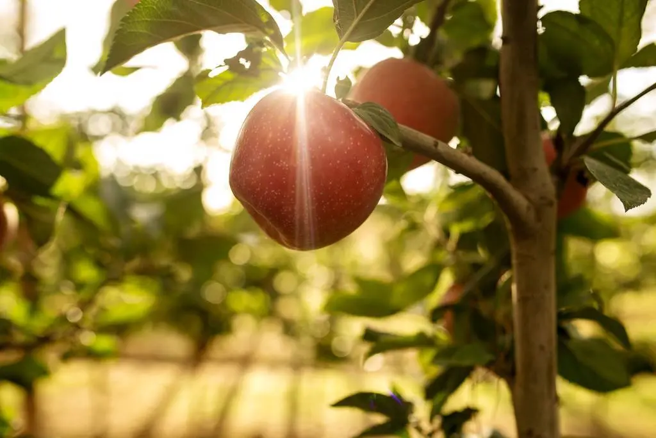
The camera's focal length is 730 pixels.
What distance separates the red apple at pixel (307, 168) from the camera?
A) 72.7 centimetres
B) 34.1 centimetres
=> B
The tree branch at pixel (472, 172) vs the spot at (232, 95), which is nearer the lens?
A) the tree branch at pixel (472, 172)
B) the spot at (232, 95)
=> A
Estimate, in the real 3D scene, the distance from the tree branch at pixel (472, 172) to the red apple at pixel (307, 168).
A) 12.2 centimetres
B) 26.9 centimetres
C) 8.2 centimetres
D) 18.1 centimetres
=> C
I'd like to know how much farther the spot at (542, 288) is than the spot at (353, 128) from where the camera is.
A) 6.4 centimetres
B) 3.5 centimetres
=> A
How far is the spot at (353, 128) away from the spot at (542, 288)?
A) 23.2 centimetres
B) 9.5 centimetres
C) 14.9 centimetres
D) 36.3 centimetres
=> C
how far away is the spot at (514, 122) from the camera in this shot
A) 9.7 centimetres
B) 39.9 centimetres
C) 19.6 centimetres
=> B
